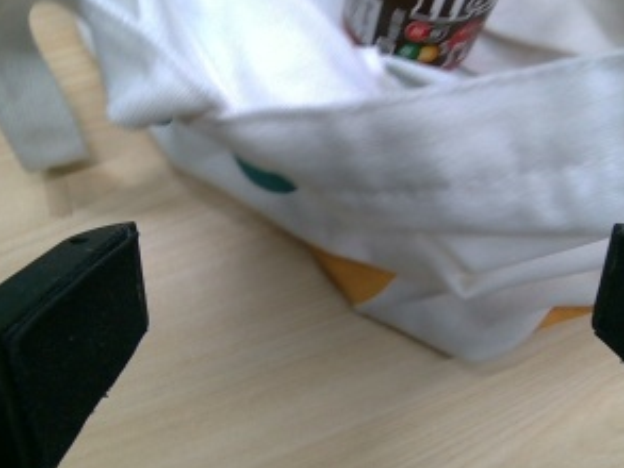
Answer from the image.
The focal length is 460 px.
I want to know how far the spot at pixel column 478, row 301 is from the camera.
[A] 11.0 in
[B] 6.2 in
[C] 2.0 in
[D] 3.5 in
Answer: B
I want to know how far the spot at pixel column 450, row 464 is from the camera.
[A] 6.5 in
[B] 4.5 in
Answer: A
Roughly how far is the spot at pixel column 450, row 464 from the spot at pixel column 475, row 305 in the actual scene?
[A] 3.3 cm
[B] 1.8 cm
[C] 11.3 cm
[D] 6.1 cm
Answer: D
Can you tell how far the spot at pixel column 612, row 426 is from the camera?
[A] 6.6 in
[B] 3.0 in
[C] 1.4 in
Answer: A
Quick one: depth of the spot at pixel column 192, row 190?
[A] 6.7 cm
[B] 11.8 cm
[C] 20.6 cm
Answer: C
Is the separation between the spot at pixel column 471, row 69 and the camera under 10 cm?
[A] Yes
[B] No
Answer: B
